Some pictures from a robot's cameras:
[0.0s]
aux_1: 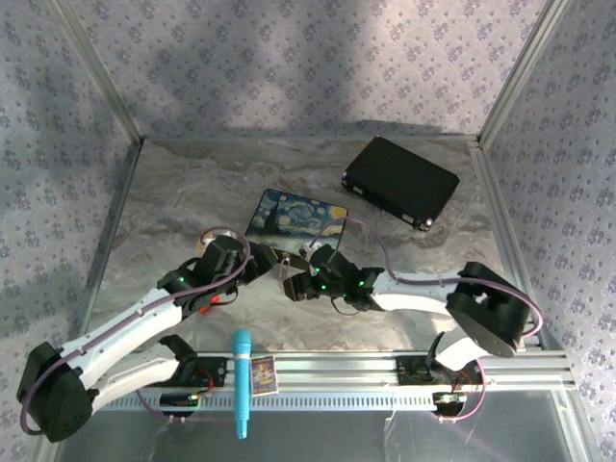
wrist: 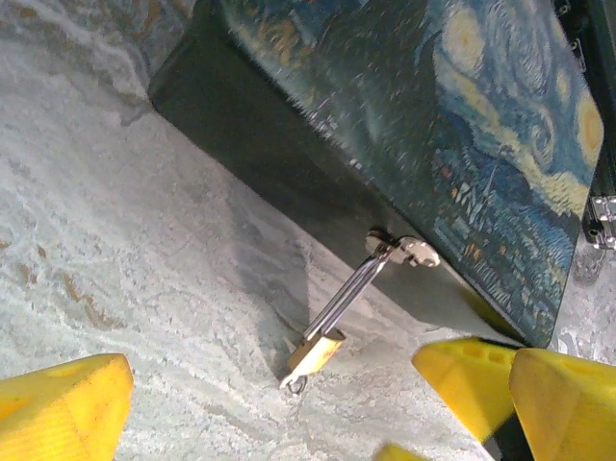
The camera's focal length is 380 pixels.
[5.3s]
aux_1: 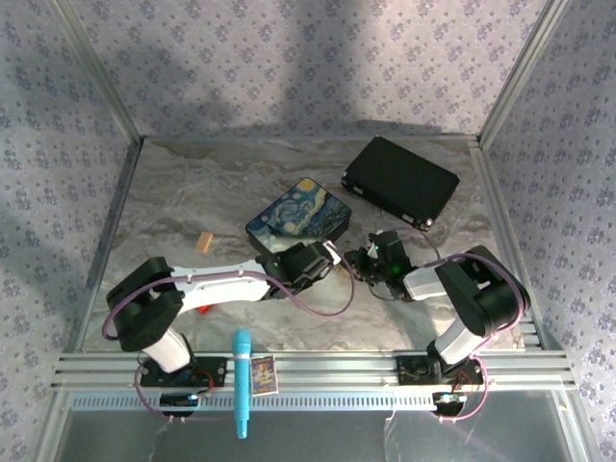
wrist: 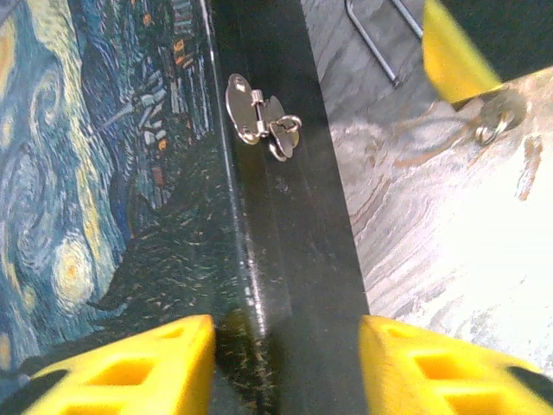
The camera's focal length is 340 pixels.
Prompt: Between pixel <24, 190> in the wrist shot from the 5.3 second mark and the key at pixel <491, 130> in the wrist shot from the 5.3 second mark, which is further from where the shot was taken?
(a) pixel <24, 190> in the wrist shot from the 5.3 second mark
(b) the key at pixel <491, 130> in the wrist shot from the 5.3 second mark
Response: (a) pixel <24, 190> in the wrist shot from the 5.3 second mark

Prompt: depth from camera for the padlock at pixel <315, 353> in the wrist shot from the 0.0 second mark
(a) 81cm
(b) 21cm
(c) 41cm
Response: (b) 21cm

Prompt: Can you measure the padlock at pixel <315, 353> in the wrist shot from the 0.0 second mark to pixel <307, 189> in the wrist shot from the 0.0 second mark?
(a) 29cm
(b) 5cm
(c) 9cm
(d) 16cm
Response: (c) 9cm

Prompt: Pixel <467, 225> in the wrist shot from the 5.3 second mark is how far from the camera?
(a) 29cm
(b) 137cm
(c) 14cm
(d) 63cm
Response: (c) 14cm

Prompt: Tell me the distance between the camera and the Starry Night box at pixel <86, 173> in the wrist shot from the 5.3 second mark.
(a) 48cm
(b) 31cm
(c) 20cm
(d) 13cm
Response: (d) 13cm

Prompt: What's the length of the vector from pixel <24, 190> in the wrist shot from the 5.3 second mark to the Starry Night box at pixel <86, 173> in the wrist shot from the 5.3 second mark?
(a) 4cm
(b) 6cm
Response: (b) 6cm

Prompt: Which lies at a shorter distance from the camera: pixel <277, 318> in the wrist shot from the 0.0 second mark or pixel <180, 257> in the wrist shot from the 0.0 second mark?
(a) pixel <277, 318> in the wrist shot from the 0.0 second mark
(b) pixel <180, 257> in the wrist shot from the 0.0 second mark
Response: (b) pixel <180, 257> in the wrist shot from the 0.0 second mark

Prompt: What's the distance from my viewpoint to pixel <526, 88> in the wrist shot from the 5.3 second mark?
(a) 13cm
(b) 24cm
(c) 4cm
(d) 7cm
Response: (a) 13cm

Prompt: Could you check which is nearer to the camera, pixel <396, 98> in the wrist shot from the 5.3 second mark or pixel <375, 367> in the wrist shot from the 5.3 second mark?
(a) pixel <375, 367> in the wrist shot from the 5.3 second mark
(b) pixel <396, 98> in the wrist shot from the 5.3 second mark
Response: (a) pixel <375, 367> in the wrist shot from the 5.3 second mark

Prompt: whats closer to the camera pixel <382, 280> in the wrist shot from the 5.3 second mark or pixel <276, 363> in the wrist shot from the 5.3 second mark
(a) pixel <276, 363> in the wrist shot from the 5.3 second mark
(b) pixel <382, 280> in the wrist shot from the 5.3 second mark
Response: (a) pixel <276, 363> in the wrist shot from the 5.3 second mark

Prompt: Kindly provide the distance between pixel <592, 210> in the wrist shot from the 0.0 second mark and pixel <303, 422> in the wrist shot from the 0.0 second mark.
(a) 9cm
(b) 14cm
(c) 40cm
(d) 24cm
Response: (c) 40cm

